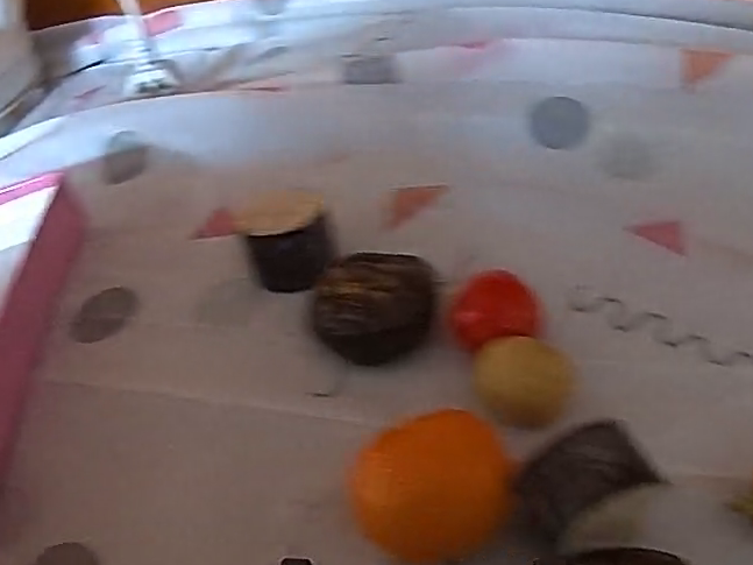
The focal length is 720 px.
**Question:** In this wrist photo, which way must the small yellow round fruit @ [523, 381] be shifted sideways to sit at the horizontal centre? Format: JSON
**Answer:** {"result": "left"}

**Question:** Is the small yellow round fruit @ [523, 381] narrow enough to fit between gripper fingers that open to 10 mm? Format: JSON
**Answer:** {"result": false}

